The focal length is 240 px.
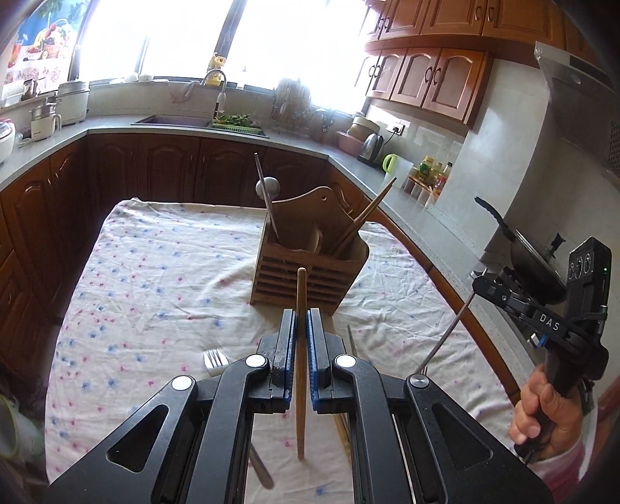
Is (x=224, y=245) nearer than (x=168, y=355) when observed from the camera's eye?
No

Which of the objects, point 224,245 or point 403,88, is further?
point 403,88

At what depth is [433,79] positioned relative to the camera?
0.828 metres

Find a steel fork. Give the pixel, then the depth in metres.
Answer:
(215, 358), 0.267 metres

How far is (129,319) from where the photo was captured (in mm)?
264

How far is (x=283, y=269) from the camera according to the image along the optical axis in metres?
0.329

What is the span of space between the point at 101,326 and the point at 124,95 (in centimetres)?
183.4

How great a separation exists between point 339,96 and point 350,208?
1.319 meters

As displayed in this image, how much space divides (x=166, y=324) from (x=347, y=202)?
0.982m

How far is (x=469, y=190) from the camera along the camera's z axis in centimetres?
79.2

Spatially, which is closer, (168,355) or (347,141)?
(168,355)

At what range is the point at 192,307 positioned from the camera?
322 millimetres

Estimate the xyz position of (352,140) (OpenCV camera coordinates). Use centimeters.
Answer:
(38.9, -80.8, 154.1)

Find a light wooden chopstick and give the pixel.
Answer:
[301, 349]

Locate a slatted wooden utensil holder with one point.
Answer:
(311, 269)

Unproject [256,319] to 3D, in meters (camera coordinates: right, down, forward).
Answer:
(-0.063, 0.097, 0.345)

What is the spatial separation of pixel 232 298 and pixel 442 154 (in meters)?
1.395

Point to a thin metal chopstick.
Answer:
(266, 195)

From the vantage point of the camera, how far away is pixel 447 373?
0.343 meters

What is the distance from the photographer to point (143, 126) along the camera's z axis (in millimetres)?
927

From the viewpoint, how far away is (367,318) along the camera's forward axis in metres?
0.415
